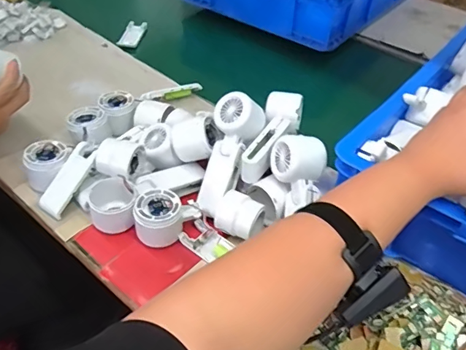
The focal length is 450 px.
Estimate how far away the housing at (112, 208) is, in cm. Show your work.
Edges: (112, 177), (112, 234)
Real span ~ 7.4 cm
Span in the image = 234 - 177 = 57 px
Distance = focal length * real span / span in the image = 450 * 7.4 / 57 = 58.4 cm
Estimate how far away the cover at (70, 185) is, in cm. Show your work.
Edges: (91, 143), (47, 213)
Real span ~ 10.8 cm
Span in the image = sqrt((91 - 47)**2 + (213 - 143)**2) = 83 px
Distance = focal length * real span / span in the image = 450 * 10.8 / 83 = 58.6 cm
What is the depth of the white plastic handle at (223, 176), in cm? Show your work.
Edges: (233, 135), (208, 216)
Real span ~ 11.2 cm
Span in the image = sqrt((233 - 208)**2 + (216 - 135)**2) = 85 px
Distance = focal length * real span / span in the image = 450 * 11.2 / 85 = 59.3 cm
